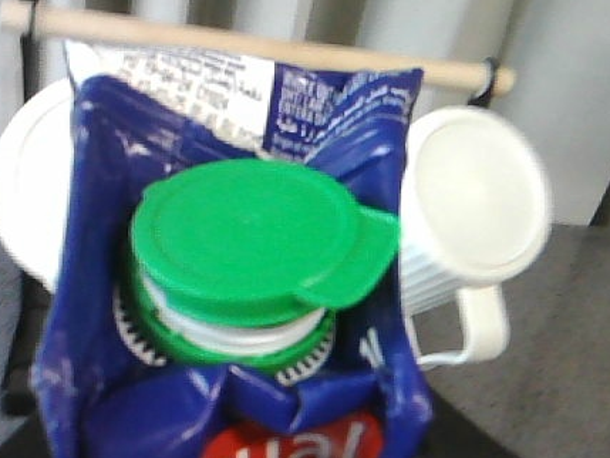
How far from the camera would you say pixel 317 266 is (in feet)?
0.258

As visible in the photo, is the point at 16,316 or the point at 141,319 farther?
the point at 16,316

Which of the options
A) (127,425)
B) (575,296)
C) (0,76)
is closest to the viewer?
(127,425)

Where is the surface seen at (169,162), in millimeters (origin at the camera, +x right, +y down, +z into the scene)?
(-18, -9, 94)

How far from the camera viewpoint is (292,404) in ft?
0.259

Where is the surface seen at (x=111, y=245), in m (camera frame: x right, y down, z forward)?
(-0.023, 0.002, 0.083)

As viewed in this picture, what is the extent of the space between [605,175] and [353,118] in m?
0.589

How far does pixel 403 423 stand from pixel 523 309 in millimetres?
449

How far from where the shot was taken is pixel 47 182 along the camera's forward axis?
0.846ft

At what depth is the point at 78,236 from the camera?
0.255ft

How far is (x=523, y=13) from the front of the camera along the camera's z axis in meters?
0.562

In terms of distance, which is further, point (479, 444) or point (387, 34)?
point (387, 34)

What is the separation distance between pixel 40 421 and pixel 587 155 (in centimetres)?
60.7

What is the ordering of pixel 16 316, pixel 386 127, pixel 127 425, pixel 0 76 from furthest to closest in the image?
pixel 0 76 → pixel 16 316 → pixel 386 127 → pixel 127 425

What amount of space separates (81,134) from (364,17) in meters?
0.485

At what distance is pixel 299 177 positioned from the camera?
0.089 metres

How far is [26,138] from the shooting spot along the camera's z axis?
0.259 metres

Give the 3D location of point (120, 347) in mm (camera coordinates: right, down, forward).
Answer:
(-21, 14, 80)

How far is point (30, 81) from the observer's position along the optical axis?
0.489 m

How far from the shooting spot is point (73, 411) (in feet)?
0.232

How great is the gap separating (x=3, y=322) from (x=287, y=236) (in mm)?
345

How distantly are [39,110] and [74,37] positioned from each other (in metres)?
0.060
